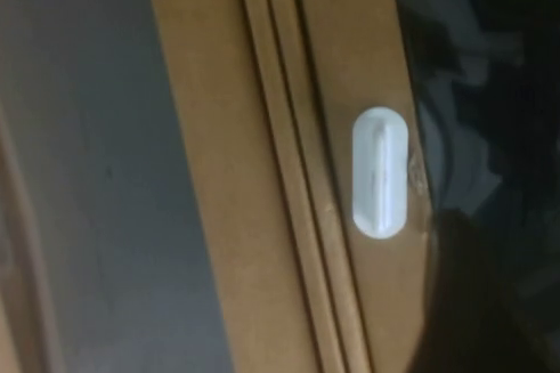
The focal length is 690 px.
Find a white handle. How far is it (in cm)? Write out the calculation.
Location: (380, 172)
Edges: (379, 107), (379, 238)
Apparent size = 238 - 107 = 131 px
Physical size ~ 4.0 cm
Distance from the camera = focal length * physical size / apparent size = 690 * 4.0 / 131 = 21.1 cm
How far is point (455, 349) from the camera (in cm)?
7.2
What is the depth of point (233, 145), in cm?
21.5
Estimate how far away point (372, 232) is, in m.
0.208
